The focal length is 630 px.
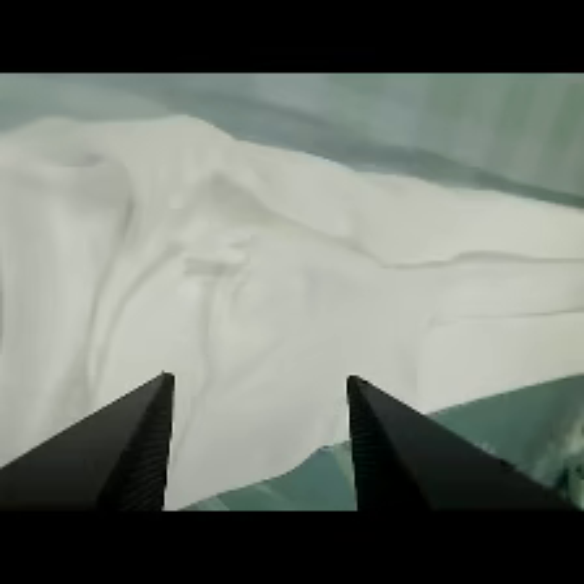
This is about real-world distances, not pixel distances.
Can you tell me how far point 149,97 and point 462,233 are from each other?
251 mm

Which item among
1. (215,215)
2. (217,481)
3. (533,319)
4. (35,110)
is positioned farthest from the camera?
(533,319)

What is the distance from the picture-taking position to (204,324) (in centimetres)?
29.2

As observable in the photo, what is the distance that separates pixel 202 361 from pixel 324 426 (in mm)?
131

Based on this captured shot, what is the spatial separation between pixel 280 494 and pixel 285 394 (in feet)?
0.274

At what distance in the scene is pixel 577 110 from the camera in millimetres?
429

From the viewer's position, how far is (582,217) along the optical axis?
51.8cm

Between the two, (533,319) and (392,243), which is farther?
(533,319)

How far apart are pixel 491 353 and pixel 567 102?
20.6 cm

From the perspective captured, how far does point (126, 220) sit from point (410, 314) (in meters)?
0.228

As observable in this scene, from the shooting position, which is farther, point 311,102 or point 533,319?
point 533,319

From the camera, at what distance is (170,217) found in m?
0.249

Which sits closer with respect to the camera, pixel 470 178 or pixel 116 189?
pixel 116 189

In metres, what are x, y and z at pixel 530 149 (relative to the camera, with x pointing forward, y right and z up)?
(0.411, 0.170, 0.100)

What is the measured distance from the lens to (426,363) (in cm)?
45.4

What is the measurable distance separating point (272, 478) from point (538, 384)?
35.9 centimetres

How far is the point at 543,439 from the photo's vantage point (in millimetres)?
709

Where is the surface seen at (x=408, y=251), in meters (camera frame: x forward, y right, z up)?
(0.373, 0.081, 0.030)

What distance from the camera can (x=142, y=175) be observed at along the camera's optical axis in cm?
23.1

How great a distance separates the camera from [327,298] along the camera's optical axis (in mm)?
343

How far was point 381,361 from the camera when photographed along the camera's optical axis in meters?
0.412

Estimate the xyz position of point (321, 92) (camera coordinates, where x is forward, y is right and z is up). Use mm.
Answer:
(267, 21, 90)

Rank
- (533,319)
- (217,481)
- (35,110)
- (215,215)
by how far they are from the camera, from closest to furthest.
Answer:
(35,110)
(215,215)
(217,481)
(533,319)
